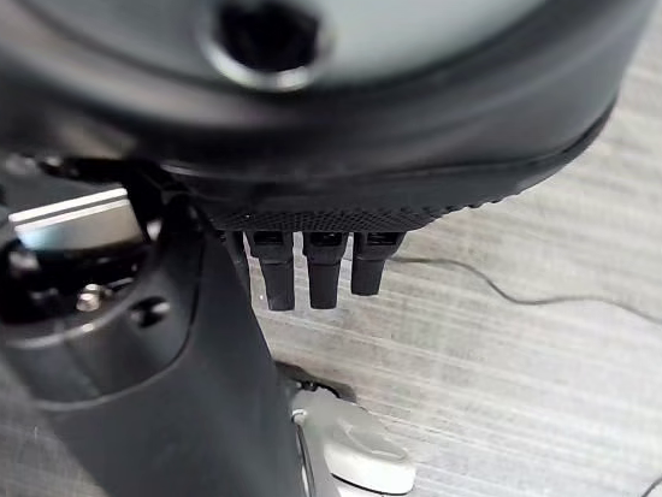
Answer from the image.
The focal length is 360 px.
[request] Who's closer to the camera, pixel column 269, row 289 or pixel column 614, row 203?
1. pixel column 269, row 289 2. pixel column 614, row 203
[reply] 1
[request] Estimate how far from the lens pixel column 581, row 149 is.
1. 15.8cm 2. 33.6cm 3. 7.5cm 4. 3.5cm
[reply] 3
[request] What distance separates pixel column 308, row 372 from the camera?
1. 19.8cm 2. 55.0cm 3. 33.0cm
[reply] 2
[request] Depth to pixel column 449, row 75, please.
1. 2.8cm 2. 5.2cm
[reply] 2
[request] Checking: how far is pixel column 235, row 313 from pixel column 308, row 372?
1. 102.1cm 2. 72.6cm 3. 51.7cm
[reply] 3
[request] distance camera pixel column 235, row 313
1. 6.5cm 2. 12.6cm
[reply] 1
[request] What's the distance to pixel column 400, row 43 from the camera position?
1. 4.8cm 2. 8.2cm 3. 14.0cm
[reply] 1
